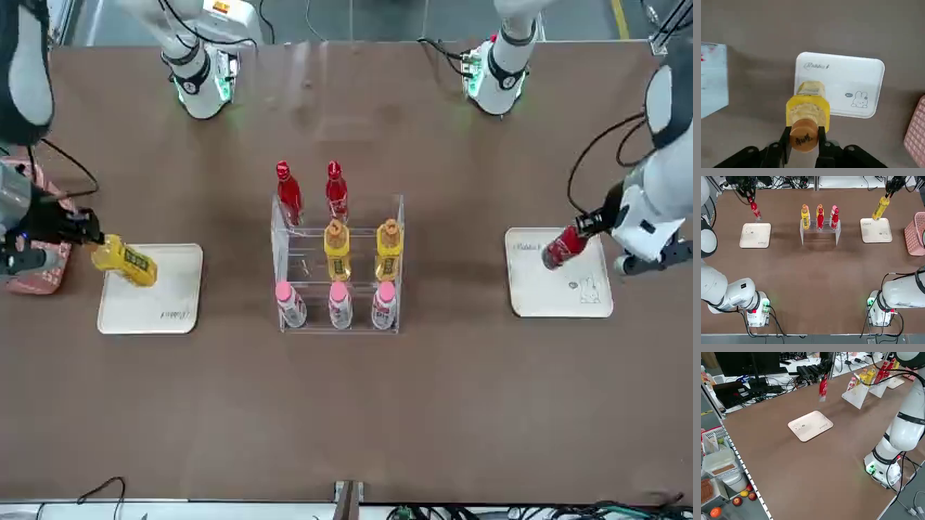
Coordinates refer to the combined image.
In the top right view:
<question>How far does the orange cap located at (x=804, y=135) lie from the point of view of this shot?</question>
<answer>5.2in</answer>
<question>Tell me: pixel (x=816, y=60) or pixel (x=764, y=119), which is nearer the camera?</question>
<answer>pixel (x=816, y=60)</answer>
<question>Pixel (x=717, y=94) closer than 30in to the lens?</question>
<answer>yep</answer>
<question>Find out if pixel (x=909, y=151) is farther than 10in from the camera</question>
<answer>yep</answer>
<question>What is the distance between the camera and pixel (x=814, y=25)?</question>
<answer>17.8in</answer>
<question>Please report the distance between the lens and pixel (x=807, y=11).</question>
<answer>17.4in</answer>
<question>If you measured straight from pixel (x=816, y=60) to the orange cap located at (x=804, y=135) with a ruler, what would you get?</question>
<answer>14.6in</answer>
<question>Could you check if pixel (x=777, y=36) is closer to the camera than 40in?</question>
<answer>yep</answer>
